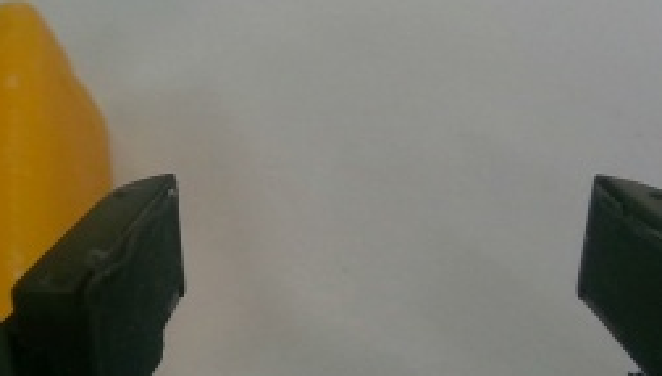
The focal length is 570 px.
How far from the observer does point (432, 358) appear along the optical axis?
18.0 cm

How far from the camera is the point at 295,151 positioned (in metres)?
0.211

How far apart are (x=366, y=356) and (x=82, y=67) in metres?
0.157

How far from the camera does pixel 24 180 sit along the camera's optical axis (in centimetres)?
13.4

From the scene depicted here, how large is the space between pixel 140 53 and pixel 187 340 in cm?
11.8

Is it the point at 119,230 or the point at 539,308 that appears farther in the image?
the point at 539,308

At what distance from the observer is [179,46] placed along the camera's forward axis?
0.232 m

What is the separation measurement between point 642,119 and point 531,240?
0.227ft

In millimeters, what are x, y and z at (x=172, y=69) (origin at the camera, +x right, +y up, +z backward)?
(-63, 47, -227)

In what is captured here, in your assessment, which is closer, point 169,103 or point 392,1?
point 169,103

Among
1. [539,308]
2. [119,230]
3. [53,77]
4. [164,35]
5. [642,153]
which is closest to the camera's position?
[119,230]

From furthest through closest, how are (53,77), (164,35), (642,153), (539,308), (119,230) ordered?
(164,35)
(642,153)
(539,308)
(53,77)
(119,230)

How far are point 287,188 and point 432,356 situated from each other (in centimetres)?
7.5

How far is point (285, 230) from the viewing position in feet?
0.651

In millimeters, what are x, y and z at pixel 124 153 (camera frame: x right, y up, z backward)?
(-76, 13, -211)

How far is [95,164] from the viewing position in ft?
0.611

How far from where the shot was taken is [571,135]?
0.699 ft

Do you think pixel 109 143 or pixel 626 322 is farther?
pixel 109 143

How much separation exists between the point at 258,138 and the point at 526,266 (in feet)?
0.346

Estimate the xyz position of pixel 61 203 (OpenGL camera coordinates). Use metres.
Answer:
(-0.068, -0.004, -0.144)

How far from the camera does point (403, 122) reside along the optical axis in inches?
8.51

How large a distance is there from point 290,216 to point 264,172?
0.020m

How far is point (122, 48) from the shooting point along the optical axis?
0.232m
